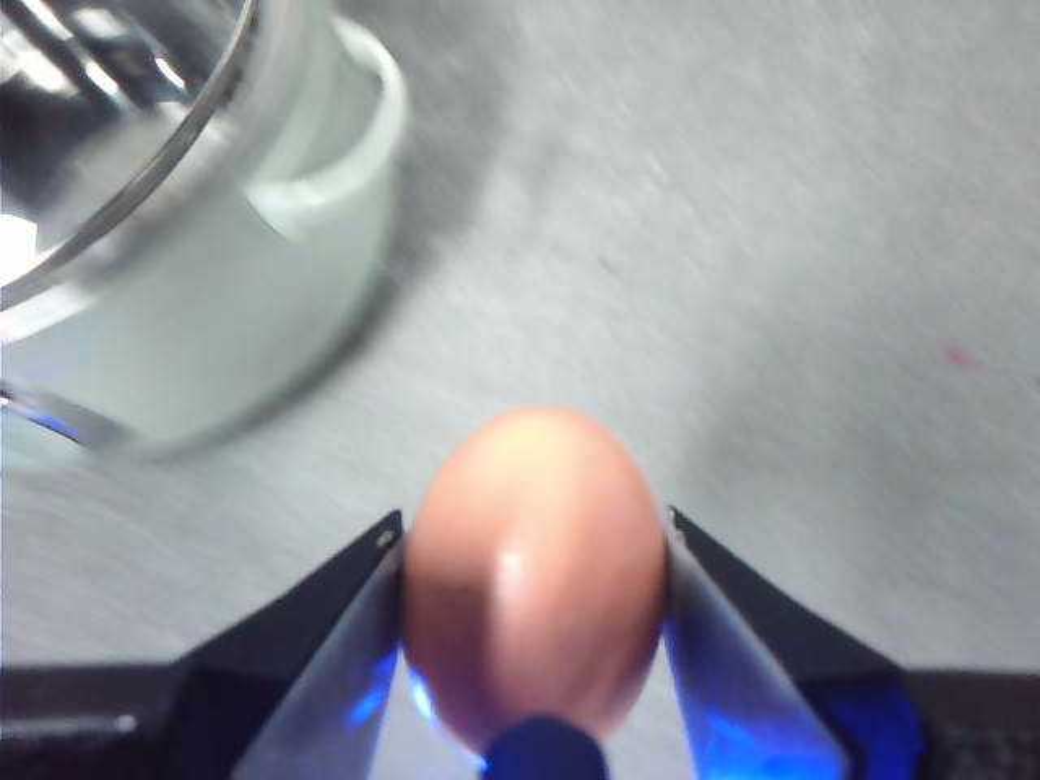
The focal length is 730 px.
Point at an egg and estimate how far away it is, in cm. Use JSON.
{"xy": [532, 593], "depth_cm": 10.8}
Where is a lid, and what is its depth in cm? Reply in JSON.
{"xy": [114, 85], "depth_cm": 36.3}
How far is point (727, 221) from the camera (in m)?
0.353
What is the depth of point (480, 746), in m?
0.109
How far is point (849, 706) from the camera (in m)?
0.082
